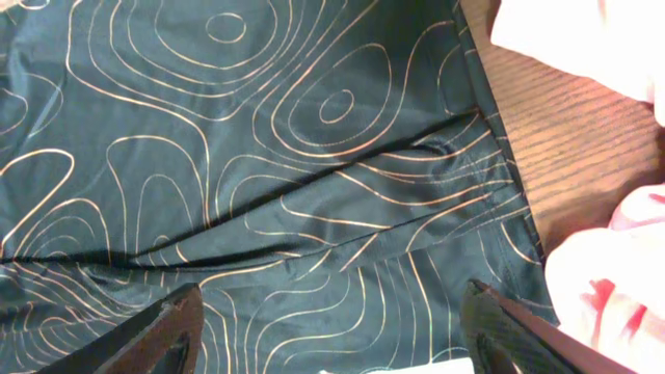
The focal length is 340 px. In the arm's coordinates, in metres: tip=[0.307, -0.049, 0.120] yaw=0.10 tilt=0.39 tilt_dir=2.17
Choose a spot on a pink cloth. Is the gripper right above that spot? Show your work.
Pink cloth: pixel (614, 271)
Spot straight below the gripper: (368, 221)
Error right in the image: about 0.128 m
Error up in the image: about -0.014 m
Image right, in the arm's axes = (cos(yaw), sin(yaw)) = (cos(0.10), sin(0.10)) = (0.995, 0.100)
Image up, in the arm's axes = (-sin(yaw), cos(yaw)) = (-0.100, 0.995)
Move = error right * image right + error up * image up = 0.128 * (0.995, 0.100) + (-0.014) * (-0.100, 0.995) = (0.129, -0.001) m
New position = tip + move = (0.307, -0.049) + (0.129, -0.001) = (0.436, -0.050) m
Length of the move = sqrt(0.129^2 + (-0.001)^2) = 0.129 m
Lined up (within 0.02 m)? 0.129 >= 0.02, so no
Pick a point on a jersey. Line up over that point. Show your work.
Jersey: pixel (260, 156)
Spot straight below the gripper: (368, 221)
Error right in the image: about -0.075 m
Error up in the image: about 0.043 m
Image right, in the arm's axes = (cos(yaw), sin(yaw)) = (cos(0.10), sin(0.10)) = (0.995, 0.100)
Image up, in the arm's axes = (-sin(yaw), cos(yaw)) = (-0.100, 0.995)
Move = error right * image right + error up * image up = -0.075 * (0.995, 0.100) + 0.043 * (-0.100, 0.995) = (-0.079, 0.035) m
New position = tip + move = (0.307, -0.049) + (-0.079, 0.035) = (0.228, -0.014) m
Length of the move = sqrt((-0.079)^2 + 0.035^2) = 0.086 m
Lined up before the move (within 0.02 m)? 0.086 >= 0.02, so no
